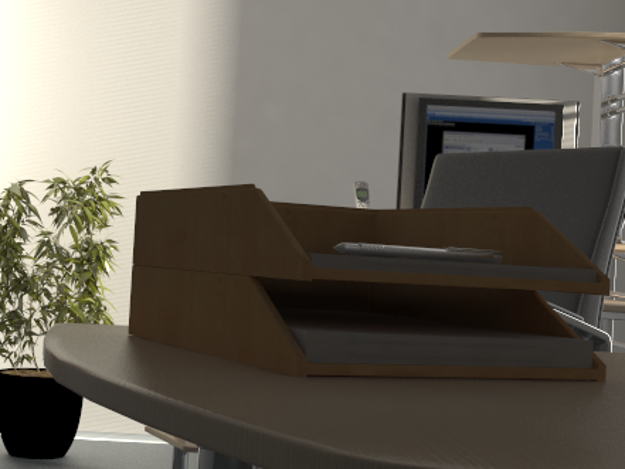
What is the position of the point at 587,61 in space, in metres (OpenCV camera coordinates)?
(0.85, -0.54, 3.94)

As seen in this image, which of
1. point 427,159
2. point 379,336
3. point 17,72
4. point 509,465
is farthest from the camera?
point 17,72

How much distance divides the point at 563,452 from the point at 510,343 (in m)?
0.31

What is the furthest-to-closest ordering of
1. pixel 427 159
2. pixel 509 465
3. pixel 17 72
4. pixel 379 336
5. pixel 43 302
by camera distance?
pixel 17 72 → pixel 43 302 → pixel 427 159 → pixel 379 336 → pixel 509 465

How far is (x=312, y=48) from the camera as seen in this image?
17.5ft

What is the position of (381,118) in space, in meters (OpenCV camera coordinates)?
(0.29, -0.49, 5.35)

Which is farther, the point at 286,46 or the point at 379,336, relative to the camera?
the point at 286,46

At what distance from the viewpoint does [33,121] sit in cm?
519

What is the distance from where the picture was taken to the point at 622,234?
5.45m

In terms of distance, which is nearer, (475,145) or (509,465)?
(509,465)

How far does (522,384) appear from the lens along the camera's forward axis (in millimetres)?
780

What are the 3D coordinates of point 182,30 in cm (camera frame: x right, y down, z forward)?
(-55, -86, 526)

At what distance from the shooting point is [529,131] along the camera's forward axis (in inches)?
147

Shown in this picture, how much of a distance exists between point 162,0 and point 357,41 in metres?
0.85

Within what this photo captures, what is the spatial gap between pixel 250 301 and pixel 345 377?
0.09 m

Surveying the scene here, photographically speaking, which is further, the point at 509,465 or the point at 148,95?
the point at 148,95

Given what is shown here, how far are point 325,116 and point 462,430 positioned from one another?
481 cm

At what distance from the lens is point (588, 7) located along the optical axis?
5446 millimetres

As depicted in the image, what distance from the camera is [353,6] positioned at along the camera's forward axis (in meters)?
5.34

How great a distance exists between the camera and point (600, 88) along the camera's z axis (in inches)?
158

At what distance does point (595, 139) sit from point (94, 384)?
3511mm

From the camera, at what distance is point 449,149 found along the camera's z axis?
3734 mm

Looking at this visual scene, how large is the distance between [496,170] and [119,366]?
1.95 m
